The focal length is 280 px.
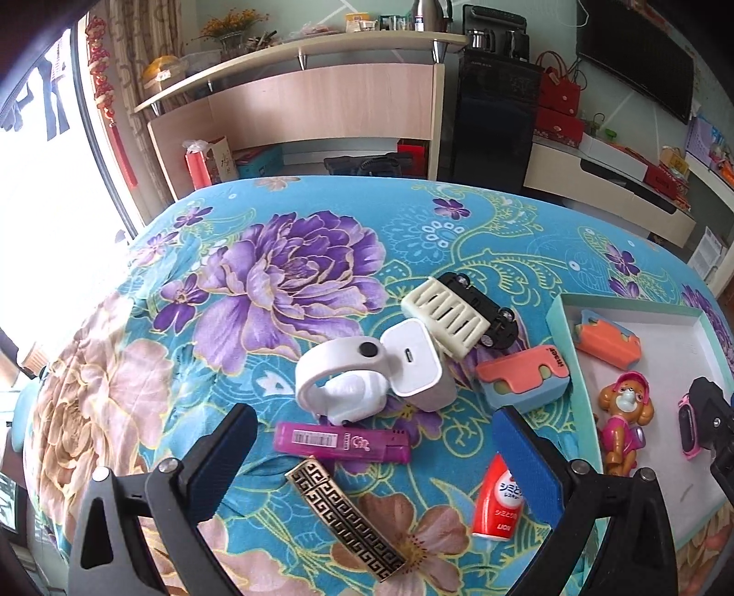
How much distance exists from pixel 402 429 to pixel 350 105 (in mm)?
1400

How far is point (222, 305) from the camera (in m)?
0.227

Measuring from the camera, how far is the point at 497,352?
0.198 m

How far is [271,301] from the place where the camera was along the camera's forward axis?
229mm

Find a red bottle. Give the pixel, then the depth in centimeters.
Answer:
(497, 504), 11.4 centimeters

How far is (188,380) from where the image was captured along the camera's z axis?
0.600ft

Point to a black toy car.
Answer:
(486,307)

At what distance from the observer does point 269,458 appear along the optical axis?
151mm

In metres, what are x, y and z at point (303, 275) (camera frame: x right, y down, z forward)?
(-0.063, -0.043, 0.250)

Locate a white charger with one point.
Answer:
(415, 366)

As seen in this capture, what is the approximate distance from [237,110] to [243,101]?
63 mm

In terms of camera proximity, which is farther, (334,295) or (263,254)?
(263,254)

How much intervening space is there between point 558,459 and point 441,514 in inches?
3.65

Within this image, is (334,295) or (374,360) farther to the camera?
(334,295)

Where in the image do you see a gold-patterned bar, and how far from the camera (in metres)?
(344, 518), 0.119 metres

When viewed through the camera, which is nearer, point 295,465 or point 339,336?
point 295,465

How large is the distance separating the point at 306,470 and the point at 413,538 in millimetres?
72

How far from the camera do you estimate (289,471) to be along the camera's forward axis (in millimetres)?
147

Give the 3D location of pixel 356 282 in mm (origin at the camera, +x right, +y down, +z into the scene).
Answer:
(-14, -35, 242)

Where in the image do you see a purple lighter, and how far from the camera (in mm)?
(341, 442), 150 mm

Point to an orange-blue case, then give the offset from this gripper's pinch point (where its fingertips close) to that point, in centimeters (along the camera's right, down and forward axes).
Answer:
(523, 378), offset (9.9, 0.1, 3.3)

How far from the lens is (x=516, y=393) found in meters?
0.158

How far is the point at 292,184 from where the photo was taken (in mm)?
368
